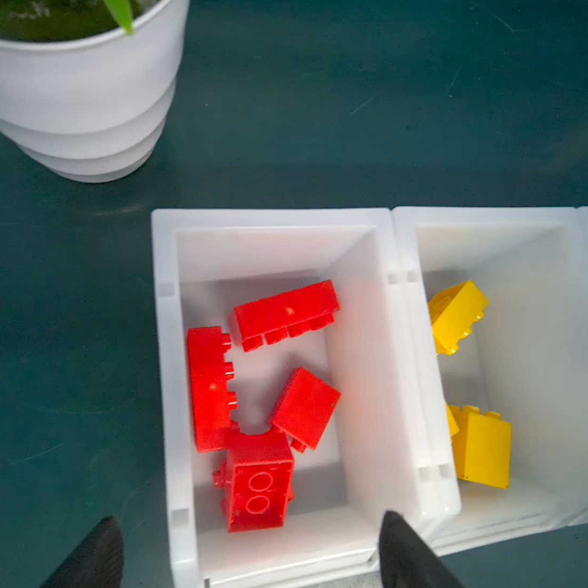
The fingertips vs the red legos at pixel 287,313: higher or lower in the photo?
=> The fingertips are lower in the photo.
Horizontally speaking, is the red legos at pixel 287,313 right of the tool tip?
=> Yes
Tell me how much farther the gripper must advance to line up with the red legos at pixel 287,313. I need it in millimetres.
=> Close to 132 millimetres.
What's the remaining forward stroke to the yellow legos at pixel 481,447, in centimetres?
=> Roughly 10.2 centimetres.
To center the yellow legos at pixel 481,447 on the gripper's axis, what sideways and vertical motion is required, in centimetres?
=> Move the gripper 14.5 centimetres right and 7.7 centimetres down.
